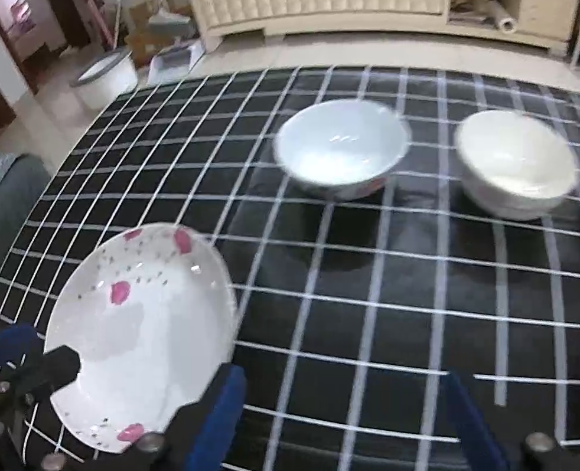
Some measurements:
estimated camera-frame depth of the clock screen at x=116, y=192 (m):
Not in view.
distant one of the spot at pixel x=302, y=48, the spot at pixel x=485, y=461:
spot at pixel x=302, y=48
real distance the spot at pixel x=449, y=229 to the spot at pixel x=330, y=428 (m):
0.191
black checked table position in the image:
x=372, y=288
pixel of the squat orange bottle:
Squat orange bottle not found.
